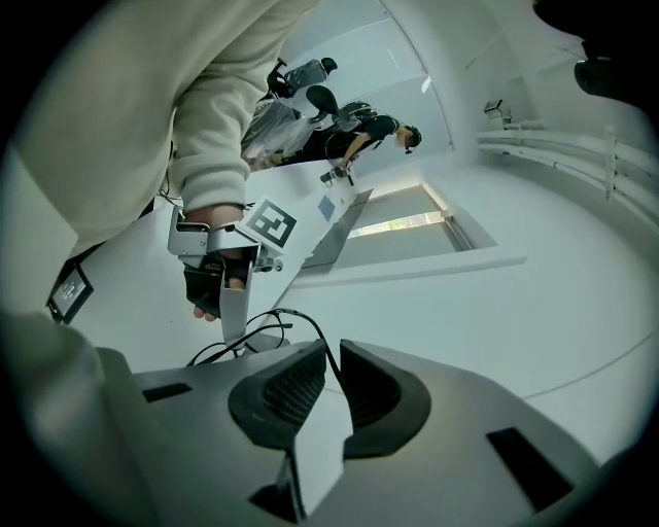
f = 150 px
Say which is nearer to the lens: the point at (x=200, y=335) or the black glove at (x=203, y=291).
The black glove at (x=203, y=291).
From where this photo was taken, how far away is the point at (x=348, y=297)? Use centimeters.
About 68.9 centimeters.
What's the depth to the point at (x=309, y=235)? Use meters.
About 1.072 meters.
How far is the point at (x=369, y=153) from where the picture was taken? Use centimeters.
About 226.5 centimeters.
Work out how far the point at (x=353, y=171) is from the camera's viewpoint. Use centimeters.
About 249.3 centimeters.
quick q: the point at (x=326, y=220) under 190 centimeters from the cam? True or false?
True.
